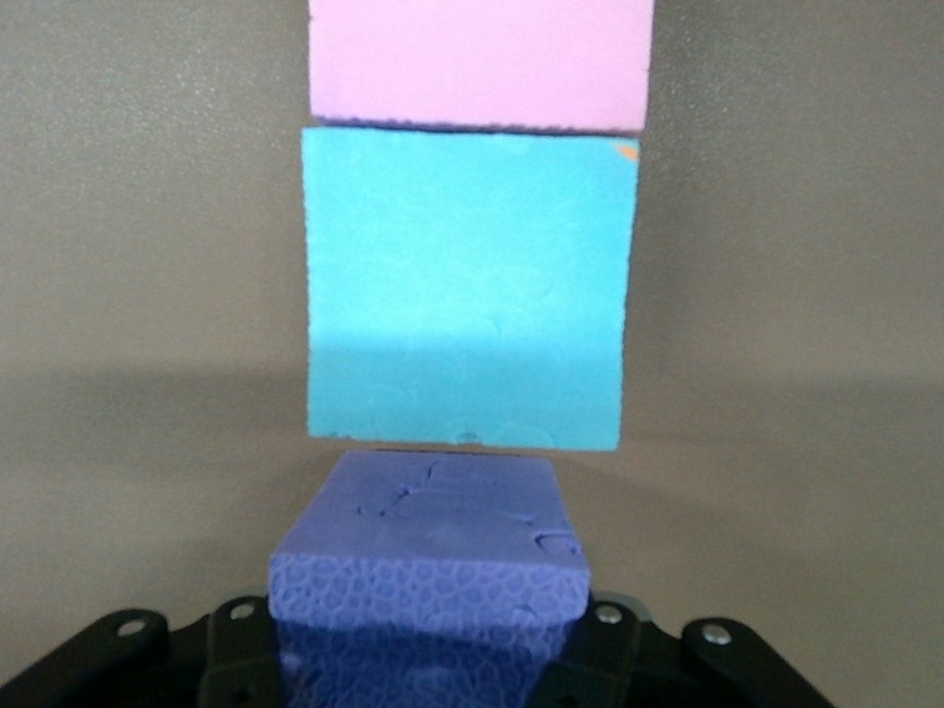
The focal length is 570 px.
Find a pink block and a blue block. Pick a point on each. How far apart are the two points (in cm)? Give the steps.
Pink block: pixel (539, 65), depth ≈ 10.3 cm
Blue block: pixel (469, 254), depth ≈ 10.5 cm
Difference across the image ≈ 3.6 cm
Depth difference = 10.5 − 10.3 = 0.2 cm
Distance = √(difference across the image² + depth difference²) = √(3.6² + 0.2²) = 3.6 cm
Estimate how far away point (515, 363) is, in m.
0.107
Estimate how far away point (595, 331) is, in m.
0.105
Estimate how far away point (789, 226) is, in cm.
15.8
